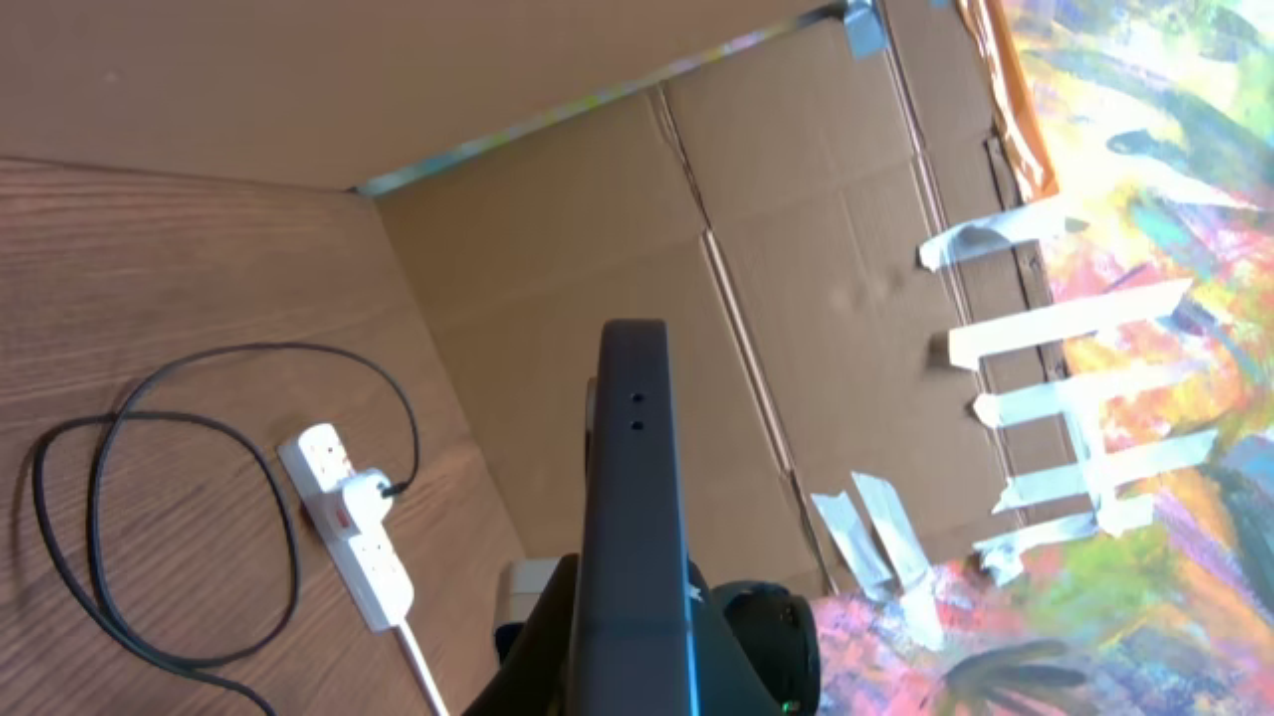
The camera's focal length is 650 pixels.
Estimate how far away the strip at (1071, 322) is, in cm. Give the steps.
Real size ≈ 32.7 cm
Edges: (950, 352), (1181, 297)
Size in the image = √((1181 − 950)² + (352 − 297)²) = 237 px
Depth = focal length × real size ÷ size in the image = 650 × 32.7 ÷ 237 = 89.7 cm
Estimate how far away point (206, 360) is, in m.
0.540
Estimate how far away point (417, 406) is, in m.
0.858
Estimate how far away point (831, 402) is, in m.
0.945
